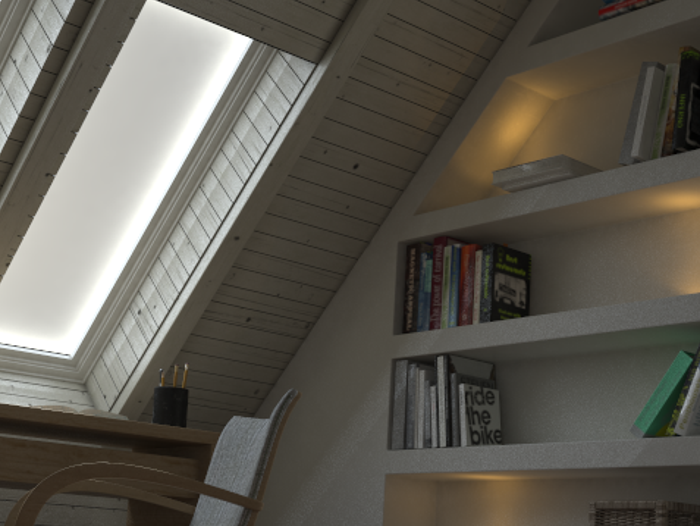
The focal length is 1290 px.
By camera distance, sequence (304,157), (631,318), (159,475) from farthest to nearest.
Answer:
(304,157), (631,318), (159,475)

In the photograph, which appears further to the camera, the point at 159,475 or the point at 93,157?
the point at 93,157

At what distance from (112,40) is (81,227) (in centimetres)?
79

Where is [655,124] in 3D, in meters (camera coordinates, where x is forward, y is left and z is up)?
(3.09, -0.72, 0.32)

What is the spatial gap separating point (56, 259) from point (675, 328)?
5.59 feet

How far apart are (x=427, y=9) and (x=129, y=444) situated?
1363mm

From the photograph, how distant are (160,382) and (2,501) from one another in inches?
22.2

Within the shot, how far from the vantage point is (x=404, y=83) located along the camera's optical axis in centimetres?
343

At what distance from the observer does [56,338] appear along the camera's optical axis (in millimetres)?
3791

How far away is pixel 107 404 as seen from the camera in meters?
3.71

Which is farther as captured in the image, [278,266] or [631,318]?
[278,266]

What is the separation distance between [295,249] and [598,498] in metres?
1.09

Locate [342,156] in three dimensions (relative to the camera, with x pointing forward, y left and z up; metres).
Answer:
(3.49, 0.02, 0.28)

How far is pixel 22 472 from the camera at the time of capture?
9.81 feet

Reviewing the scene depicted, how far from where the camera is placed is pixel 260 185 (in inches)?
133

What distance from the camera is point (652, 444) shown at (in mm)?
2871

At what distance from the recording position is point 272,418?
2.31 m

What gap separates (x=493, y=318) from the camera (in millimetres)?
3372

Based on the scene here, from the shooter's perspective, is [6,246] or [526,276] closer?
[6,246]

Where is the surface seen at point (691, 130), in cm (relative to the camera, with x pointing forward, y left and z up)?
(299, -78, 30)

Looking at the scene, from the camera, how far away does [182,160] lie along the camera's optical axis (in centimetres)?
354

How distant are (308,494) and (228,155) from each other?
3.29 ft

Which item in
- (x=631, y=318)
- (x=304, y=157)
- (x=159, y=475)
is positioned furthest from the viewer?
(x=304, y=157)
